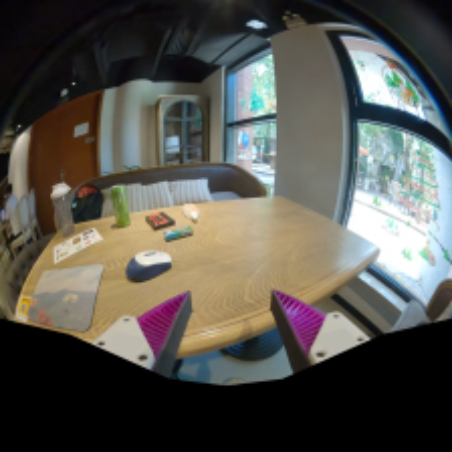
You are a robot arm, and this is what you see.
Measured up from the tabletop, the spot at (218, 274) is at 0.0 cm.
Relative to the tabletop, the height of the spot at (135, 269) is 2.6 cm.
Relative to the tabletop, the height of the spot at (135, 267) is 2.8 cm.
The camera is 24.7 cm above the tabletop.
